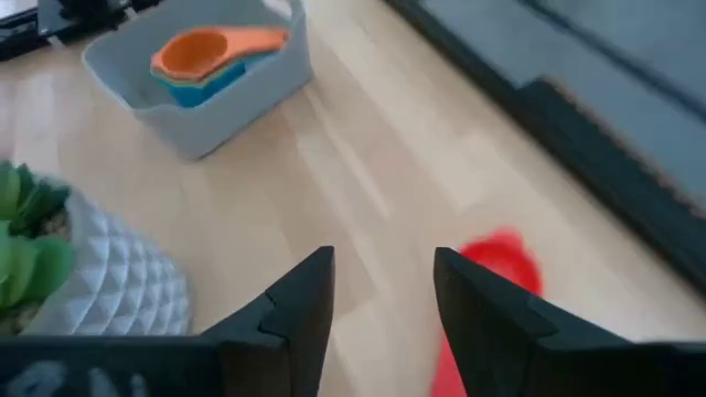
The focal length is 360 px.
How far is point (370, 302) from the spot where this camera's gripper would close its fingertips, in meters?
0.179

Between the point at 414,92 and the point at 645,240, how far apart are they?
0.788 ft

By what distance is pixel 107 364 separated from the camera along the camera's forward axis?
3.5 centimetres

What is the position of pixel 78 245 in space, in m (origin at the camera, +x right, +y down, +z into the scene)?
(-0.139, 0.025, 0.182)

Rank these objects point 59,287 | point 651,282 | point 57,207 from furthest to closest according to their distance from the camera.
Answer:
point 651,282 > point 57,207 > point 59,287

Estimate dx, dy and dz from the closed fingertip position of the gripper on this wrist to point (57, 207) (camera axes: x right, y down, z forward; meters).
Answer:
(-0.171, -0.012, 0.086)

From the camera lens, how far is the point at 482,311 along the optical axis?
72mm

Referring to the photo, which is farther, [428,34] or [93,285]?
[428,34]

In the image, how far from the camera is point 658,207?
0.273 m

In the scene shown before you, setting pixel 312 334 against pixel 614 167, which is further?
pixel 614 167

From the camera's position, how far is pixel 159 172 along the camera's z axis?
1.184 ft

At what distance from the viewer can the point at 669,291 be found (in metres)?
0.256

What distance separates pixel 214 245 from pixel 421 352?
0.632 ft

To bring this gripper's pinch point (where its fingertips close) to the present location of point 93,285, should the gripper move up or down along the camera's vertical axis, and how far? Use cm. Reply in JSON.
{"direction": "down", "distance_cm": 2.7}

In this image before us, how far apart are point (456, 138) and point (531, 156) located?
0.068m

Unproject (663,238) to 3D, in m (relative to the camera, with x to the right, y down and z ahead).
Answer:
(0.233, 0.031, 0.265)

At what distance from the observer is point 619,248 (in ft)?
0.903

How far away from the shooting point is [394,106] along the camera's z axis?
371mm

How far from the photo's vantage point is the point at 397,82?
38.8 cm

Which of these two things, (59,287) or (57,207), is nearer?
(59,287)

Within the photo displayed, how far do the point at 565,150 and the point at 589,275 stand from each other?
10.7 cm

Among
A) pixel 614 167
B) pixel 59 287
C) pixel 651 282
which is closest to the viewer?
pixel 59 287

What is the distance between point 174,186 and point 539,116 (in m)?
0.352

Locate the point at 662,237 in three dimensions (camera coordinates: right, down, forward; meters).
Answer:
(0.233, 0.031, 0.265)

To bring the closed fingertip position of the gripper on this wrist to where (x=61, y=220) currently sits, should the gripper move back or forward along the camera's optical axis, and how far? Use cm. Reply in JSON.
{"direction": "forward", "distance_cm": 8.3}

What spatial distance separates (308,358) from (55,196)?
0.204m

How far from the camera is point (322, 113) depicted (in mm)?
377
